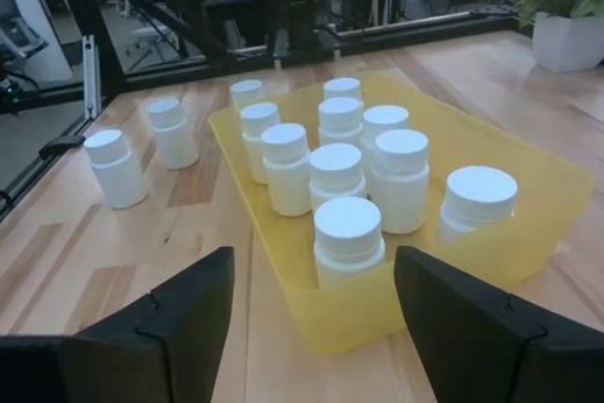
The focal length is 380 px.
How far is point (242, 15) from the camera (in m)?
1.217
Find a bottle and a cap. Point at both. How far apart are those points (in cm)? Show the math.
Bottle: at (284, 136), depth ~ 29.4 cm
Cap: at (400, 151), depth ~ 25.0 cm
Gap across the image ~ 7.9 cm
Depth gap = 29.4 - 25.0 = 4.4 cm
Distance = sqrt(gap across the image**2 + depth gap**2) = sqrt(7.9**2 + 4.4**2) = 9.0 cm
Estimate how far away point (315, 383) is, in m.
0.207
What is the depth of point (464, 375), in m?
0.072
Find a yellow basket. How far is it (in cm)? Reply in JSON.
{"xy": [346, 315], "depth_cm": 19.4}
